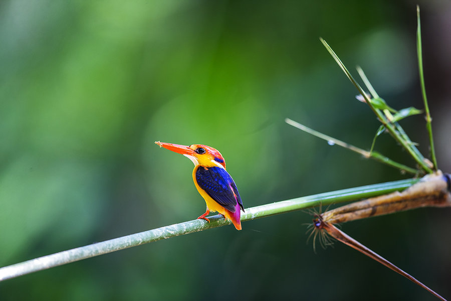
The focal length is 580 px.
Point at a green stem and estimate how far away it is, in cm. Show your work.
Location: (424, 87)
Endpoints: (416, 5), (436, 169)
Span in pixels = √((436 - 416)² + (169 - 5)²) = 165 px
Physical span ≈ 16.0 cm
Depth = focal length · physical span / span in pixels = 580 · 16.0 / 165 = 56.2 cm
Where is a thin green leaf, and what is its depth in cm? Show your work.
Location: (406, 113)
Endpoints: (393, 118), (421, 110)
Span in pixels = √((421 - 393)² + (118 - 110)²) = 29 px
Physical span ≈ 2.8 cm
Depth = focal length · physical span / span in pixels = 580 · 2.8 / 29 = 56.0 cm
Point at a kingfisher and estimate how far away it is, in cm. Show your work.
Location: (212, 181)
Endpoints: (188, 146), (240, 229)
Span in pixels = √((240 - 188)² + (229 - 146)²) = 98 px
Physical span ≈ 6.9 cm
Depth = focal length · physical span / span in pixels = 580 · 6.9 / 98 = 40.8 cm
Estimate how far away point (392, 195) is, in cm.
52.7
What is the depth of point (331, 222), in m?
0.480
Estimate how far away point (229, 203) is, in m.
0.398
